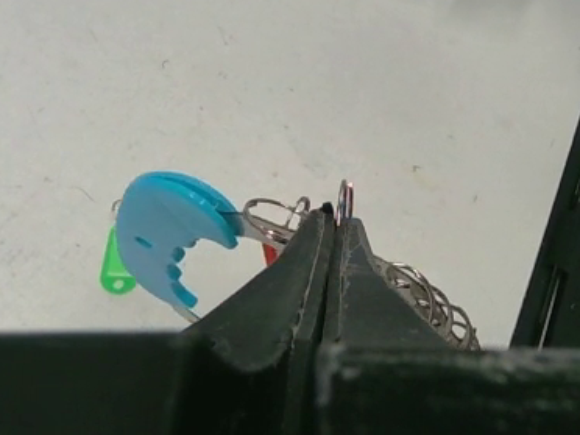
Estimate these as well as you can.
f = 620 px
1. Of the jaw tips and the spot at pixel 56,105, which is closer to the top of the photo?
the spot at pixel 56,105
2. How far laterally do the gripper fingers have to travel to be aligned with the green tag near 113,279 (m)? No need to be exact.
0.14 meters left
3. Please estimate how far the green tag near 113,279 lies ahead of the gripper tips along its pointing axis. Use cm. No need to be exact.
9 centimeters
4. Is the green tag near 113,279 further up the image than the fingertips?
no
